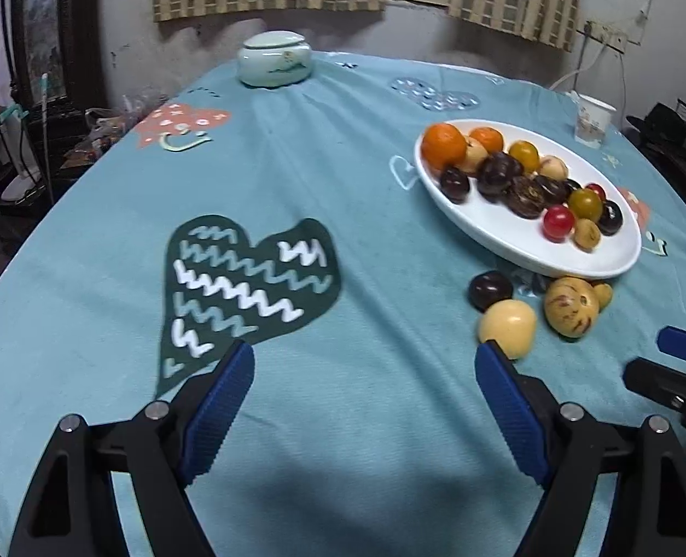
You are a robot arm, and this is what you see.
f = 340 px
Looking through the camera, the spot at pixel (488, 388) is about 0.101 metres away.
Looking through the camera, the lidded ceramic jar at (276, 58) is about 0.453 metres away.
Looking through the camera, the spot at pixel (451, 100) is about 0.492 metres away.
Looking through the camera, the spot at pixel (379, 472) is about 0.152 metres away.
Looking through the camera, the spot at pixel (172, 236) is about 0.254 metres away.
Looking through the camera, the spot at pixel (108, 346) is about 0.187 metres away.
